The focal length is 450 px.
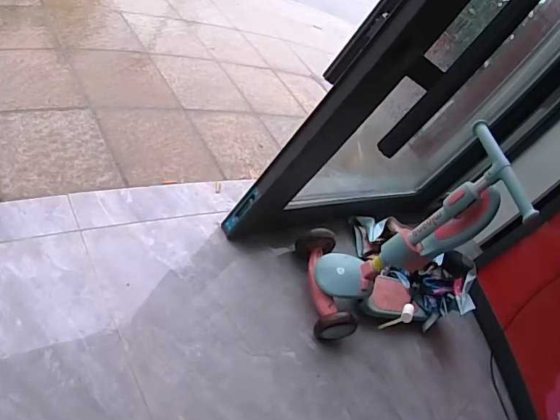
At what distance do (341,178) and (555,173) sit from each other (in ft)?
3.296

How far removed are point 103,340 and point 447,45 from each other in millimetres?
896

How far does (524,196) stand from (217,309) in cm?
69.6

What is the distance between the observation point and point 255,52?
6.265 ft

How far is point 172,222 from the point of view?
100.0 centimetres

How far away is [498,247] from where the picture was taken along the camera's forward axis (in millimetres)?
1787

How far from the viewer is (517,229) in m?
1.782

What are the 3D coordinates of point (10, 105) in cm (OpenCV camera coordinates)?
(-65.5, -29.0, 95.9)

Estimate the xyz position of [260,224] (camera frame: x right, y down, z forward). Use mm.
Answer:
(-46, 36, 1075)

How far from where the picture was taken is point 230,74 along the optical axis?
164.6 centimetres

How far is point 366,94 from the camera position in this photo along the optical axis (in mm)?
804

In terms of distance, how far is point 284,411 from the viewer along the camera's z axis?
0.864 meters

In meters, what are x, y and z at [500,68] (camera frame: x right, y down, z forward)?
(1.081, -0.687, 1.863)

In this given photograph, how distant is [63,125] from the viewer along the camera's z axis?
101.7cm

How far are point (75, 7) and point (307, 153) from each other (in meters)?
1.163

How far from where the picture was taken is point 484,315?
1.551 metres
